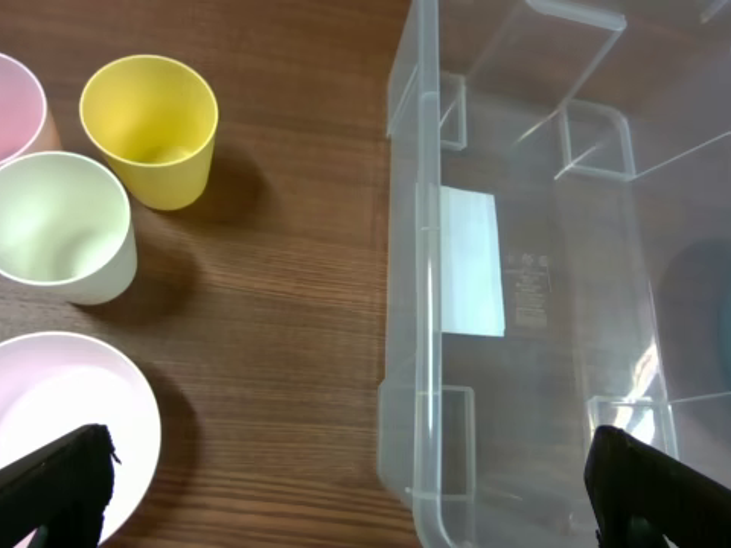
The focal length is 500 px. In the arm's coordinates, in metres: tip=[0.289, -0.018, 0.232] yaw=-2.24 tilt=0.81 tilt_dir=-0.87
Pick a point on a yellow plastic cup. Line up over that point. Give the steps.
Yellow plastic cup: pixel (150, 113)
Going straight down, the gripper lands at: (271, 446)
Offset right in the image: about -0.097 m
Offset up in the image: about 0.213 m
Image right, in the arm's axes = (cos(yaw), sin(yaw)) = (cos(-2.24), sin(-2.24)) = (-0.620, -0.784)
Image up, in the arm's axes = (-sin(yaw), cos(yaw)) = (0.784, -0.620)
Move = offset right * image right + offset up * image up = -0.097 * (-0.620, -0.784) + 0.213 * (0.784, -0.620) = (0.227, -0.056) m
New position = tip + move = (0.289, -0.018) + (0.227, -0.056) = (0.516, -0.074) m
Length of the move = sqrt(0.227^2 + (-0.056)^2) = 0.234 m
Already lined up (within 0.02 m)? 0.234 >= 0.02, so no
